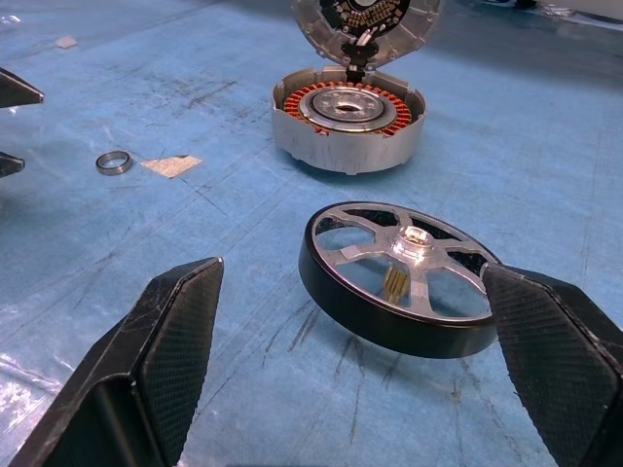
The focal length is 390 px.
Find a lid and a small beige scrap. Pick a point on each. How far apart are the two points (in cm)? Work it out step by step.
Lid: at (387, 29), depth ≈ 24.8 cm
Small beige scrap: at (169, 167), depth ≈ 23.5 cm
Gap across the image ≈ 16.5 cm
Depth gap = 24.8 − 23.5 = 1.3 cm
Total distance = √(gap across the image² + depth gap²) = √(16.5² + 1.3²) = 16.6 cm
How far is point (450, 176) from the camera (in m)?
0.234
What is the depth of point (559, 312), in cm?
7.2
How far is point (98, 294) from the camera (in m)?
0.166
